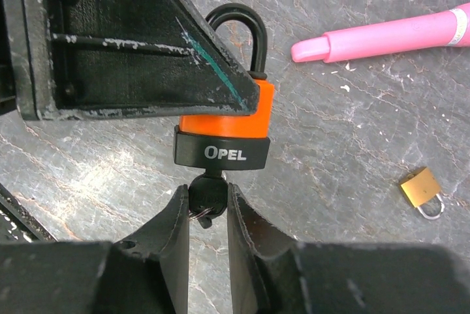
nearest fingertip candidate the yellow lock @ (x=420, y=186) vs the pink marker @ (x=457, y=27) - the yellow lock
